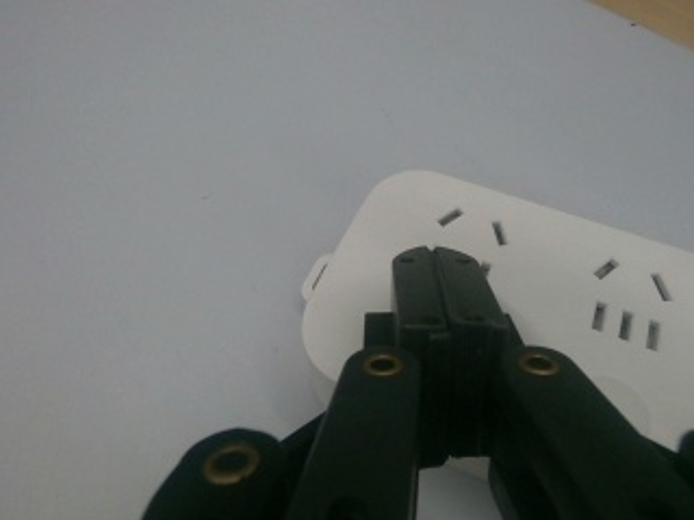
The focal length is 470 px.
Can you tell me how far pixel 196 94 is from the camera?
0.205m

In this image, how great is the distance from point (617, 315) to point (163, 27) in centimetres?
23.5

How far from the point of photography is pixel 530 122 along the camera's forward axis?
0.612 feet

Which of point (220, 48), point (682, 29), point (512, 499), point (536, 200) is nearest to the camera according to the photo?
point (512, 499)

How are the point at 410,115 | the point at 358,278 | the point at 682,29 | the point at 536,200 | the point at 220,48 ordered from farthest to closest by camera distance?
1. the point at 682,29
2. the point at 220,48
3. the point at 410,115
4. the point at 536,200
5. the point at 358,278

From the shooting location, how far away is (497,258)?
117 mm

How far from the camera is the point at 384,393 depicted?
0.065 m

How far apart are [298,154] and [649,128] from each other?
14.1 cm

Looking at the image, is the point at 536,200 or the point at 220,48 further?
the point at 220,48

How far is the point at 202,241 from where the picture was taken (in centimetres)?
16.3

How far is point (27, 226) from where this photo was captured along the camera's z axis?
6.71 inches

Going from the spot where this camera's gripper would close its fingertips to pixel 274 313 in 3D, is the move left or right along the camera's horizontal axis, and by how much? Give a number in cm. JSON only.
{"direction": "left", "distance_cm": 3.9}

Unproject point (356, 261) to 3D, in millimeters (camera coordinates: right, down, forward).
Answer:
(3, 0, 119)

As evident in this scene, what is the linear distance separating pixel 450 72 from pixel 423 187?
100 millimetres

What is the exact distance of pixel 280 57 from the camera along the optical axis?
21.7 centimetres

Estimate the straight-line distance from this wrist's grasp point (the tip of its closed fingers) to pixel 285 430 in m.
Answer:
0.054

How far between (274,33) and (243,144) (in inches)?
2.92

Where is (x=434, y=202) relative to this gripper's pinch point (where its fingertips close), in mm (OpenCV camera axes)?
(8, -22, 16)

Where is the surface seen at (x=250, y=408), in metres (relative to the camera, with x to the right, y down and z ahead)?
(-0.026, 0.041, 0.132)

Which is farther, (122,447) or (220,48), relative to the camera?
(220,48)

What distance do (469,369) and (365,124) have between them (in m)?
0.137

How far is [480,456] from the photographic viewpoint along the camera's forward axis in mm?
77

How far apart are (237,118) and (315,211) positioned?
6.0 centimetres

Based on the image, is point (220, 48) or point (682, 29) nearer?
point (220, 48)

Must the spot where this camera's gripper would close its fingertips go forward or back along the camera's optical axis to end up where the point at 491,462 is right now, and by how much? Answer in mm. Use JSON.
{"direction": "back", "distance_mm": 36}

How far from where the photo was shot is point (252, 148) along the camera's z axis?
0.611 ft

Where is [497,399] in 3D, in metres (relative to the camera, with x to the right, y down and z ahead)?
(0.023, 0.021, 0.070)
